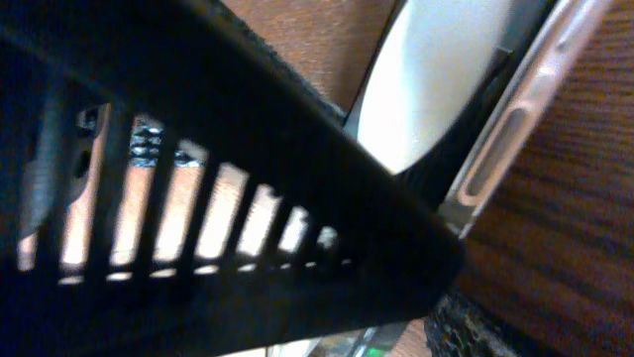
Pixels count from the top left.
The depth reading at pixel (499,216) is nine centimetres.
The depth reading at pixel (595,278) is seven centimetres.
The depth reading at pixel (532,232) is eight centimetres.
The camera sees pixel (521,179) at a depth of eight centimetres.
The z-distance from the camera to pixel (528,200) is eight centimetres.
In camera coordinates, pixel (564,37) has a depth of seven centimetres.
